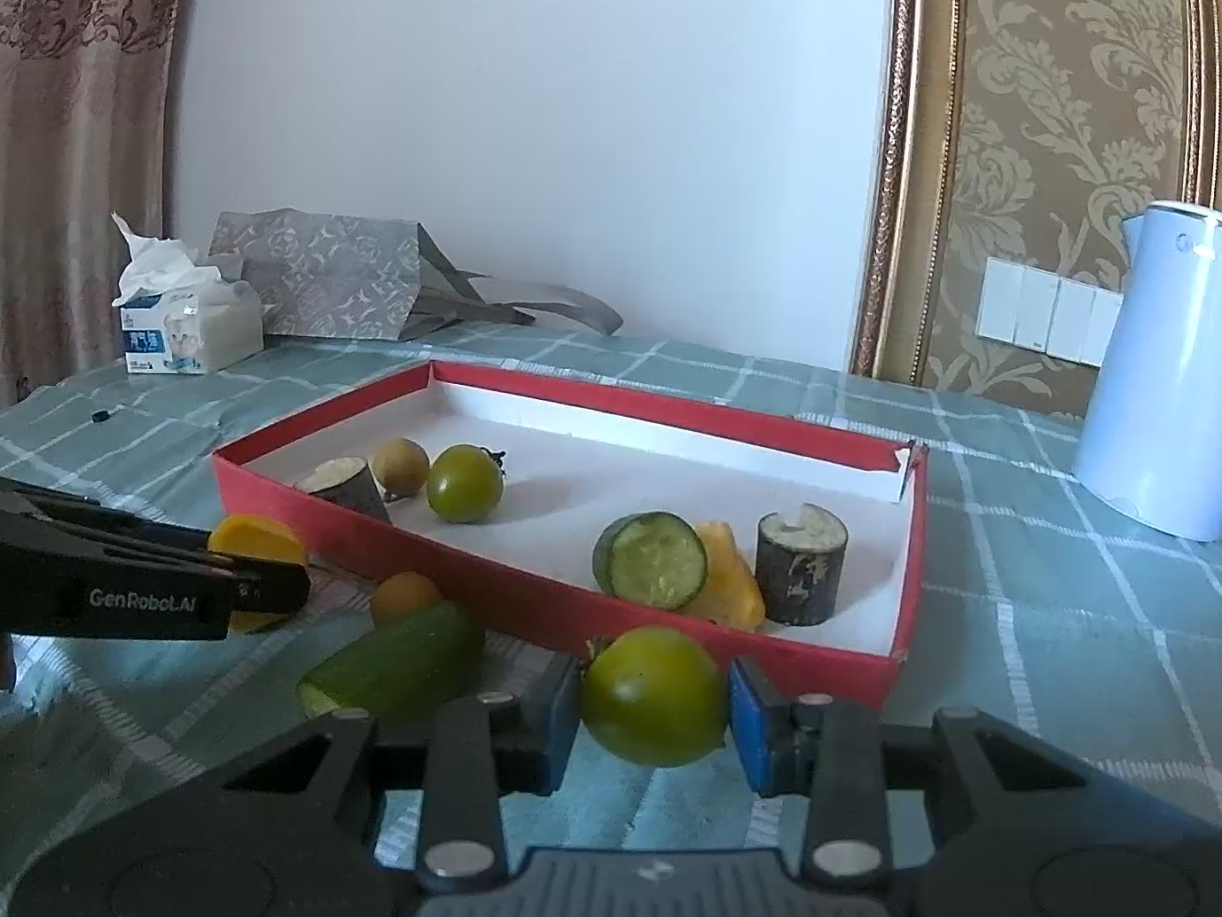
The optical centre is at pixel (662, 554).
What is the position of the light blue kettle expressed in the camera frame? Axes: x right, y down, z forward. Answer in metres.
(0.367, -0.042, 0.359)
